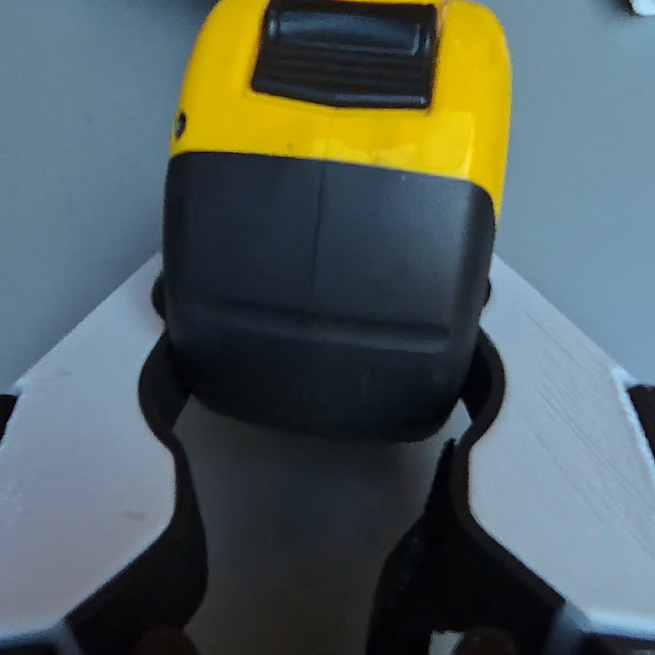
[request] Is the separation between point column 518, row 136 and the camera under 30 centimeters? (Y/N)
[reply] Y.
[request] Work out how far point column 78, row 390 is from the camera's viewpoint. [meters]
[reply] About 0.091 meters from the camera.
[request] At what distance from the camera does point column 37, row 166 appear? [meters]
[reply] Its depth is about 0.202 meters.
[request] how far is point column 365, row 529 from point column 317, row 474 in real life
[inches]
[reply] Somewhere around 0.7 inches.
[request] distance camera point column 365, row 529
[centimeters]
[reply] Roughly 15.3 centimeters from the viewpoint.
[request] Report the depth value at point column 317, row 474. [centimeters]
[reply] Looks like 15.8 centimeters.
